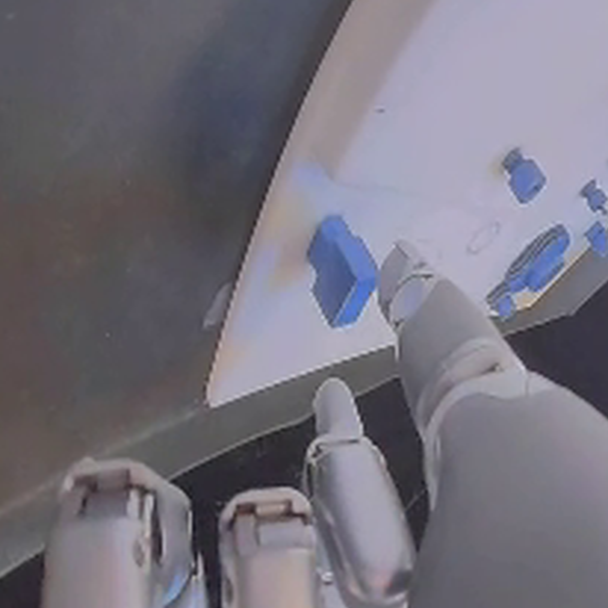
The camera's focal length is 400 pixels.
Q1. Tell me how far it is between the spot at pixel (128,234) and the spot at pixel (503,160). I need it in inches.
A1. 5.0

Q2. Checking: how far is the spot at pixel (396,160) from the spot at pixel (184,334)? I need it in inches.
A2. 3.7

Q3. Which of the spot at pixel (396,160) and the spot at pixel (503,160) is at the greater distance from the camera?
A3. spot at pixel (503,160)

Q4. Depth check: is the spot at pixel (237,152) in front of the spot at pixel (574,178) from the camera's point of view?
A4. yes

